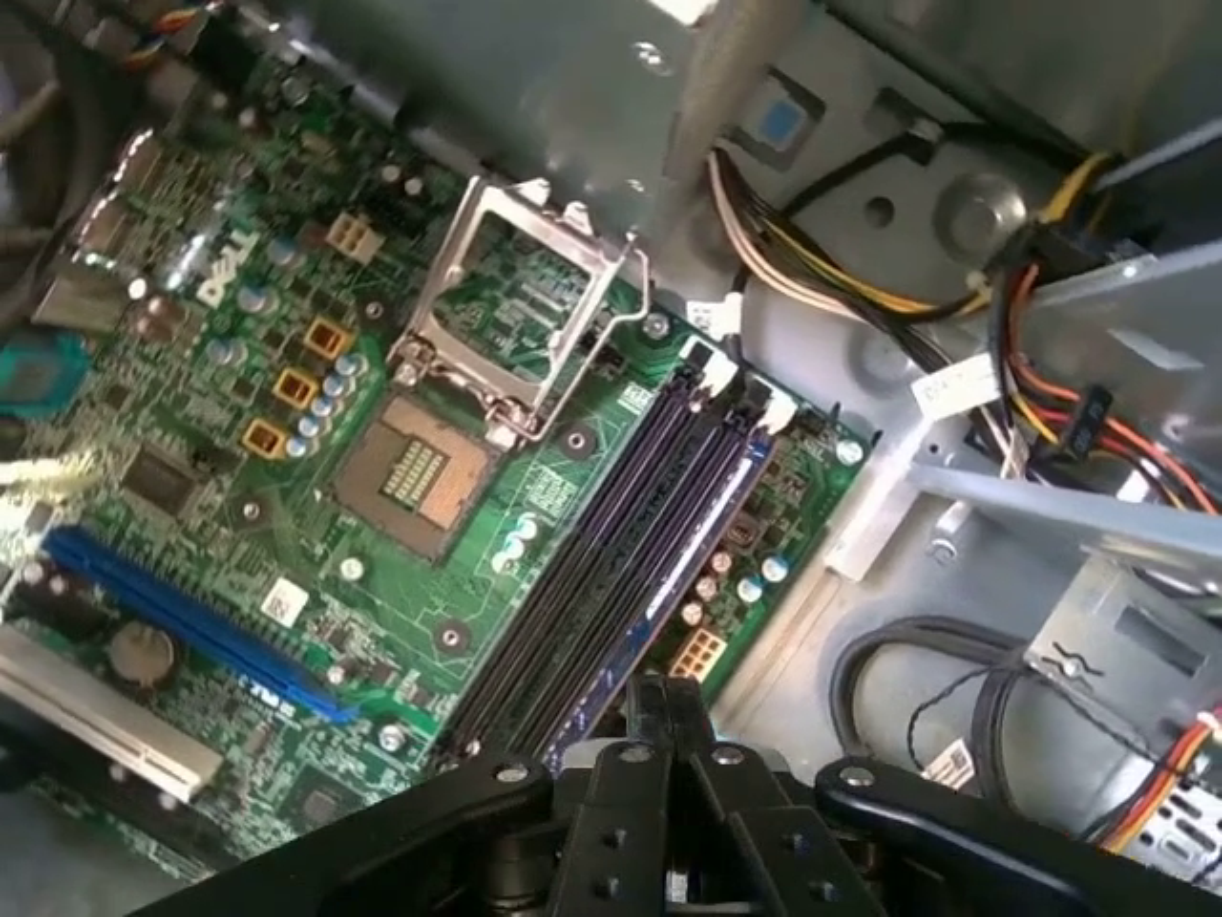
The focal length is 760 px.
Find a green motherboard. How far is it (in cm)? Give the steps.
Pixel: (337, 511)
Edge pixels: (128, 695), (455, 172)
Size in pixels = sqrt((455 - 128)^2 + (695 - 172)^2) = 617 px
Actual size: about 19.9 cm
Distance = focal length * actual size / size in pixels = 760 * 19.9 / 617 = 24.5 cm
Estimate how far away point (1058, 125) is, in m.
0.222
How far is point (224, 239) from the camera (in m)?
0.234
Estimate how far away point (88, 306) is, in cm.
22.0
